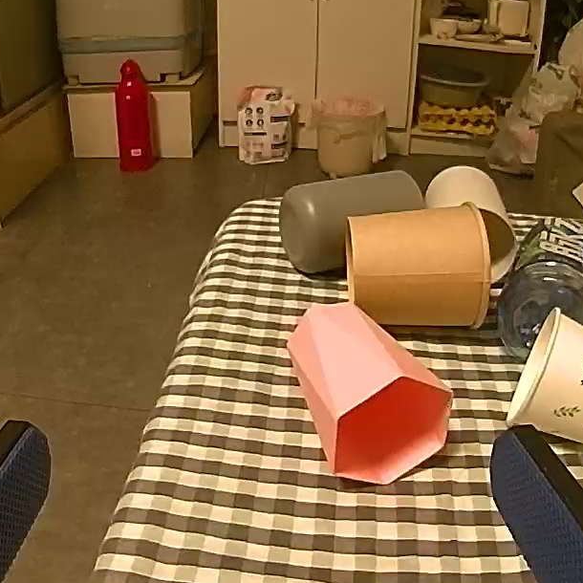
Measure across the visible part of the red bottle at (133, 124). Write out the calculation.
Actual span ~ 39.0 cm
Endpoints: (128, 59), (138, 171)
Span in the image = sqrt((138 - 128)**2 + (171 - 59)**2) = 112 px
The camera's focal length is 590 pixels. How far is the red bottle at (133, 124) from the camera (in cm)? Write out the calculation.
Depth = focal length * actual span / span in the image = 590 * 39.0 / 112 = 205.4 cm
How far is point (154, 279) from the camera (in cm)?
141.3
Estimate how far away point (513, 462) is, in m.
0.100
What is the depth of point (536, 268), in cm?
35.2
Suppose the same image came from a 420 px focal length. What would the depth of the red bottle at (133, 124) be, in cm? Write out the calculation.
Depth = focal length * actual span / span in the image = 420 * 39.0 / 112 = 146.2 cm
